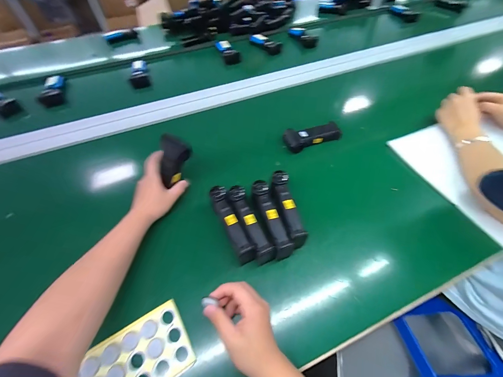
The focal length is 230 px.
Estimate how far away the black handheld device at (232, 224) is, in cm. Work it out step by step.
Endpoints: (213, 186), (249, 261)
Actual size ≈ 16.5 cm
Apparent size = √((249 - 213)² + (261 - 186)²) = 83 px
Distance from the camera = focal length × actual size / apparent size = 230 × 16.5 / 83 = 45.7 cm
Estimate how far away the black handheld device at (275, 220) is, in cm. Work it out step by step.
Endpoints: (256, 180), (286, 257)
Actual size ≈ 16.8 cm
Apparent size = √((286 - 256)² + (257 - 180)²) = 83 px
Distance from the camera = focal length × actual size / apparent size = 230 × 16.8 / 83 = 46.6 cm
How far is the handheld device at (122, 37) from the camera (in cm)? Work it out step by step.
Endpoints: (105, 39), (137, 32)
Actual size ≈ 15.0 cm
Apparent size = √((137 - 105)² + (39 - 32)²) = 33 px
Distance from the camera = focal length × actual size / apparent size = 230 × 15.0 / 33 = 104.5 cm
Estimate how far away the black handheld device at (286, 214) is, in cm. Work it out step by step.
Endpoints: (275, 170), (301, 247)
Actual size ≈ 16.3 cm
Apparent size = √((301 - 275)² + (247 - 170)²) = 81 px
Distance from the camera = focal length × actual size / apparent size = 230 × 16.3 / 81 = 46.3 cm
